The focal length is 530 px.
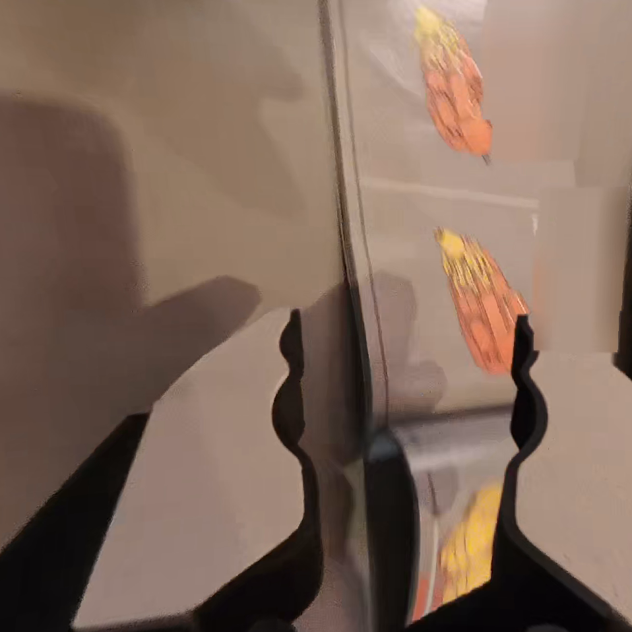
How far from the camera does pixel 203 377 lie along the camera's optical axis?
0.346 feet

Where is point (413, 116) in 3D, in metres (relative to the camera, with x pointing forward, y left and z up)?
(0.220, -0.042, 0.081)

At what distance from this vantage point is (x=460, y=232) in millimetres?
221

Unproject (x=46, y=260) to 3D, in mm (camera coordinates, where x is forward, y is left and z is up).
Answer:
(166, 72, 14)

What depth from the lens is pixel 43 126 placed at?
17.1 cm

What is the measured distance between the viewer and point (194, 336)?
0.580ft

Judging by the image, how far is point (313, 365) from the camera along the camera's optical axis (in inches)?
7.44

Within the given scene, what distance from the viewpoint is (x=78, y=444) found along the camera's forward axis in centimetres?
16.1

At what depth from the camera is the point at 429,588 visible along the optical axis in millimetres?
158

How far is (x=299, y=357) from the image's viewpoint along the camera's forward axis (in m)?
0.125

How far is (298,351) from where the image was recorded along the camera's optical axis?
0.122 meters

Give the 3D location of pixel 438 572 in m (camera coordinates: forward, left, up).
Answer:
(0.158, -0.039, -0.081)
